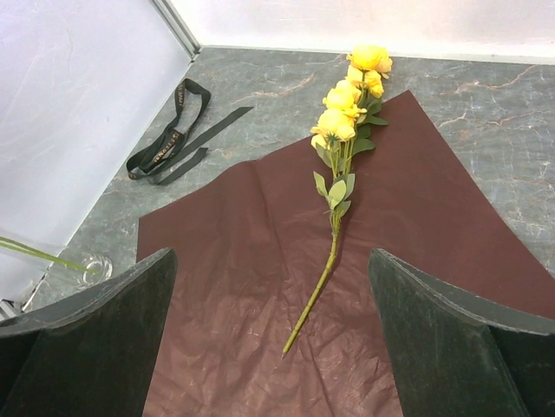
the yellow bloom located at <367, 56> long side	0.05 m
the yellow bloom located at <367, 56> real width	0.03 m
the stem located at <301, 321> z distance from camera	0.44 m
